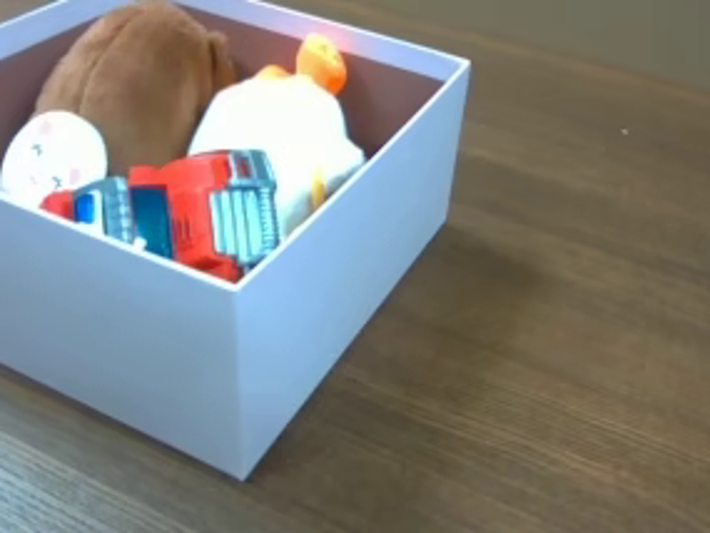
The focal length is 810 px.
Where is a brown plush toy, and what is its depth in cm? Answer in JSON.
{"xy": [143, 70], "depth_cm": 34.9}
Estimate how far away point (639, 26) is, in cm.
58.1
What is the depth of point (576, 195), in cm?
46.2
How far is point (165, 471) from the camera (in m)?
0.29
